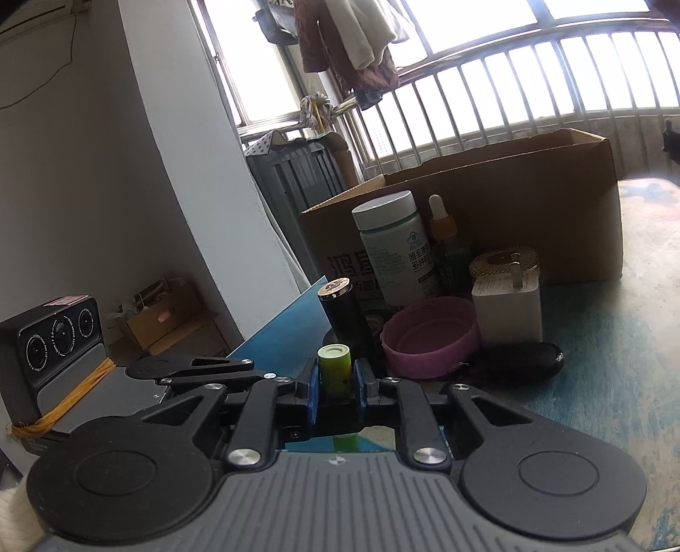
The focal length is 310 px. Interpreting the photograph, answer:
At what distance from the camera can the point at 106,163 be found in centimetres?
103.3

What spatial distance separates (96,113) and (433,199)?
1490mm

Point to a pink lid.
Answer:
(429,335)

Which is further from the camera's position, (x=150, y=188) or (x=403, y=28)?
(x=403, y=28)

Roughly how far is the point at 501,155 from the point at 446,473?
16.17 inches

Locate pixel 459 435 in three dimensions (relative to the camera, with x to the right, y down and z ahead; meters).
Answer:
(0.031, 0.037, 0.072)

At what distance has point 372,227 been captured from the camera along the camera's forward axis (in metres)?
0.221

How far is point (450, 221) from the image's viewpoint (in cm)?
21.6

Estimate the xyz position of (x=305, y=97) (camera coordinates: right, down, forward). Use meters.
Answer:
(-0.218, -1.241, 1.772)

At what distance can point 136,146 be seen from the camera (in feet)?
2.732

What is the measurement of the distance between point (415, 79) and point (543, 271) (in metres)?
1.711

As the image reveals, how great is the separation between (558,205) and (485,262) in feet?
0.230

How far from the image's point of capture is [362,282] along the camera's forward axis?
31.0 centimetres

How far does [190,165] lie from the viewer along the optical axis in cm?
83.0

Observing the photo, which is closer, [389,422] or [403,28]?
[389,422]

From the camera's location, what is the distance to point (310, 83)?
6.153ft

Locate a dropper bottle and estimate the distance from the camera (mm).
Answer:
(444,242), 222 mm

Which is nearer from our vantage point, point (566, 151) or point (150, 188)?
point (566, 151)

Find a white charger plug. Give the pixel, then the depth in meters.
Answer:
(508, 312), 0.155 meters

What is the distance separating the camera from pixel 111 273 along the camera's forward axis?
110.3 centimetres
